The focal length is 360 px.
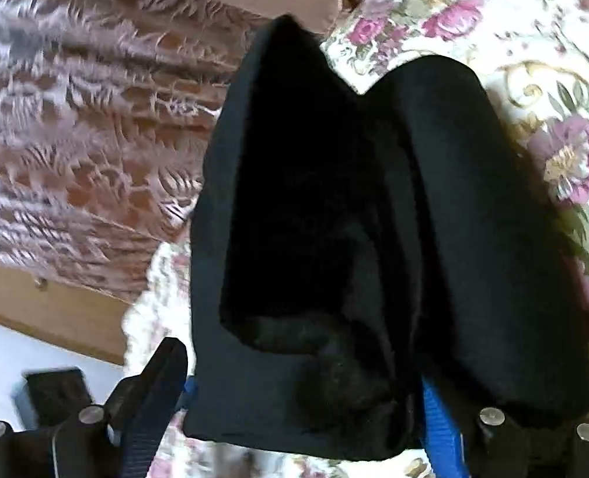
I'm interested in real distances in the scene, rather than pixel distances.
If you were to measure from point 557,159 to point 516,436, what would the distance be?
132 mm

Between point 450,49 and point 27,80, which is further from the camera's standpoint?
point 27,80

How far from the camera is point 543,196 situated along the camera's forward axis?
138 millimetres

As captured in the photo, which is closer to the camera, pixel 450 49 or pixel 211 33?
pixel 450 49

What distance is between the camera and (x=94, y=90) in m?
0.508

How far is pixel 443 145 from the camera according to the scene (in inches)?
5.14

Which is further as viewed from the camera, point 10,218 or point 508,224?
point 10,218

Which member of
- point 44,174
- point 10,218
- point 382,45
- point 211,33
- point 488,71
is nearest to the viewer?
point 488,71

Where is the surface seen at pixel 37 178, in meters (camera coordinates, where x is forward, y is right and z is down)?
(0.602, -0.534, -0.128)

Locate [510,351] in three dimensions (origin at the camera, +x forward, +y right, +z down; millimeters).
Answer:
(92, 67, 34)

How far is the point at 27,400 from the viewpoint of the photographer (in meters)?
0.213

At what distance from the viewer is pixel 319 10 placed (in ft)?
1.343

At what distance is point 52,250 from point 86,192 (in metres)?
0.327

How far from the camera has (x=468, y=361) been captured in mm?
104

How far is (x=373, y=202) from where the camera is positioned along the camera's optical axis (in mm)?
139

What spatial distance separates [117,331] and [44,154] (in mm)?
1242

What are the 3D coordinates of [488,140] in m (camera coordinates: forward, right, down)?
(0.126, 0.078, -0.040)

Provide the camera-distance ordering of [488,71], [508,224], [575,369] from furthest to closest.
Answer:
[488,71] > [508,224] > [575,369]

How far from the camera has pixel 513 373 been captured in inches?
3.52

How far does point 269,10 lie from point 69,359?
6.200 feet

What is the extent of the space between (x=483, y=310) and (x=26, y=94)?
71.6cm

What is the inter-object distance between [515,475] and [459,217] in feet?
0.292

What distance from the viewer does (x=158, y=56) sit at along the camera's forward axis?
0.475 meters
